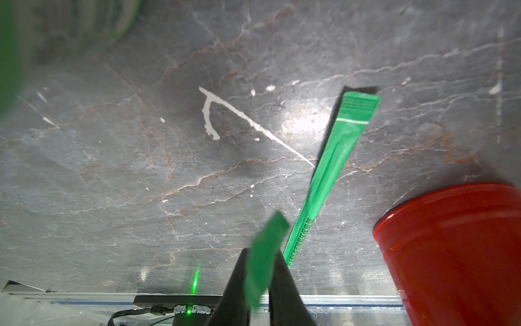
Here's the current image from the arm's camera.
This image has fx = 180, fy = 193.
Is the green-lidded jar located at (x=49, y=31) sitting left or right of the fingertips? left
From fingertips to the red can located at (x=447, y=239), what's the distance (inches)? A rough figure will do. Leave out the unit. 4
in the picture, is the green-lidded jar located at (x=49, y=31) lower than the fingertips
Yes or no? no
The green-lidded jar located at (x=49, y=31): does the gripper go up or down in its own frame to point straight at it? up
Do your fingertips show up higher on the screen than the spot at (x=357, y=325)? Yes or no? yes
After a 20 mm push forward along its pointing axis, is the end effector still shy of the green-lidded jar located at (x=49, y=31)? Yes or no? no
